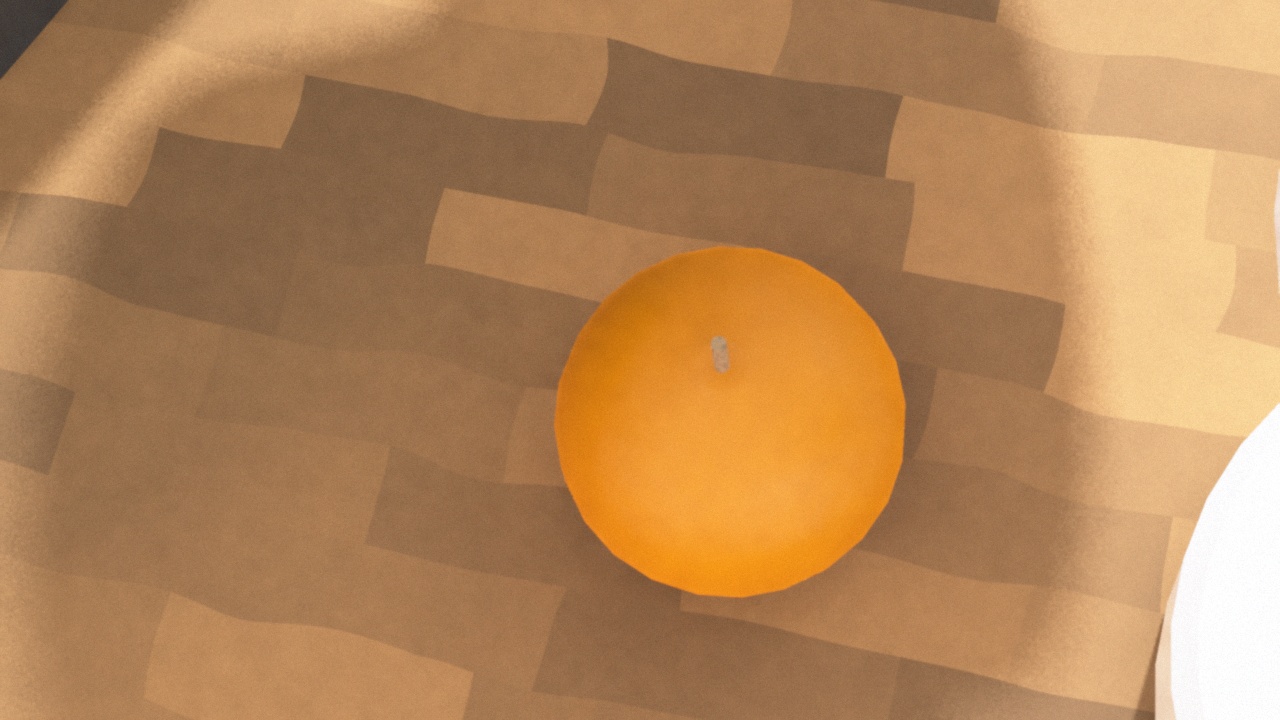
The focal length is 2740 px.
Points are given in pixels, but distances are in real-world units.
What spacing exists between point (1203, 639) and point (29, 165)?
0.24 m

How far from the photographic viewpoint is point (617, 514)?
453 mm

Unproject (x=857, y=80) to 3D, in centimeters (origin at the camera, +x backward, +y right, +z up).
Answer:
(-52.3, 4.1, 5.3)

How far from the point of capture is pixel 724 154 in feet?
1.70

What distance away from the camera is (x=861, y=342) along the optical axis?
0.46 metres

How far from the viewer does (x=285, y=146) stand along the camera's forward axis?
1.729 ft

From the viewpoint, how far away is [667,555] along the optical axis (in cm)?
45.4

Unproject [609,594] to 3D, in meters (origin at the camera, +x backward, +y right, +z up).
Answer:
(-0.491, -0.005, -0.042)

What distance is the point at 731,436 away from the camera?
1.451 ft

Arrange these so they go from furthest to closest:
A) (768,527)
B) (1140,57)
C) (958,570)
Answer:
(1140,57) > (958,570) > (768,527)

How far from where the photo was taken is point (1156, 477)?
49.0cm

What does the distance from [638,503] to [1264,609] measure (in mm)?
103

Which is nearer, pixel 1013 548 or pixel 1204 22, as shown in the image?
pixel 1013 548

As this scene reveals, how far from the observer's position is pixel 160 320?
1.694 feet

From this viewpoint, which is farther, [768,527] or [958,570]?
[958,570]

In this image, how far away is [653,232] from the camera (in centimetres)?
51.5

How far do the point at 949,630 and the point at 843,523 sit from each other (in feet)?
0.14

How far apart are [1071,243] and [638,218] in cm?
8.1

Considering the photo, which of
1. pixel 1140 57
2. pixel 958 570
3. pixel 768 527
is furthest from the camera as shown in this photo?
pixel 1140 57

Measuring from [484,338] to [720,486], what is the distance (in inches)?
3.24

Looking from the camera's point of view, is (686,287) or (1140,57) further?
(1140,57)

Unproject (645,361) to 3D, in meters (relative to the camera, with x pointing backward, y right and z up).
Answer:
(-0.448, 0.001, 0.000)

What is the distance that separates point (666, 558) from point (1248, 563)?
95 millimetres
